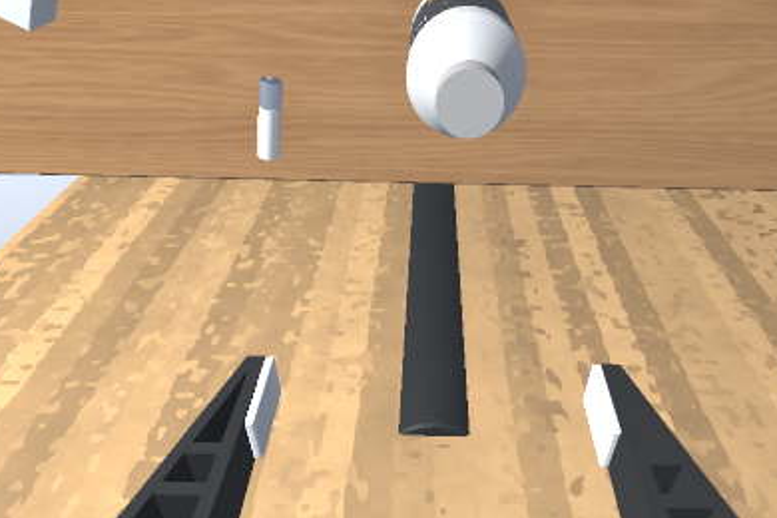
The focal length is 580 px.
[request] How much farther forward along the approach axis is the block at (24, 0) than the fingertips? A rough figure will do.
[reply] 26 centimetres
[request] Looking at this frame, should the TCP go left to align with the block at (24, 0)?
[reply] yes
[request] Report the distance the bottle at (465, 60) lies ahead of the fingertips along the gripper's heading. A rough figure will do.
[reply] 18 centimetres
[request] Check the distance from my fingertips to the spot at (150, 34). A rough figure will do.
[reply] 34 centimetres
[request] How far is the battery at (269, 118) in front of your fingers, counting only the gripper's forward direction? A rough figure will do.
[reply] 28 centimetres
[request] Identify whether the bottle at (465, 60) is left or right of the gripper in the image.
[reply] right
